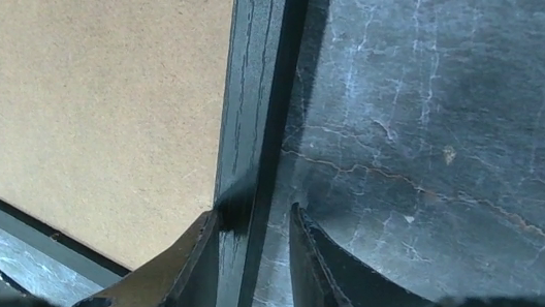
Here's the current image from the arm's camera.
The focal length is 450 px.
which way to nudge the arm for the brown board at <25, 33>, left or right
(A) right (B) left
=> (B)
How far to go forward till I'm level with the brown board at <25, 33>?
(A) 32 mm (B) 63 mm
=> (B)
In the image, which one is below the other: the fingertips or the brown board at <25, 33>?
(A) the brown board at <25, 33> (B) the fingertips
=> (B)
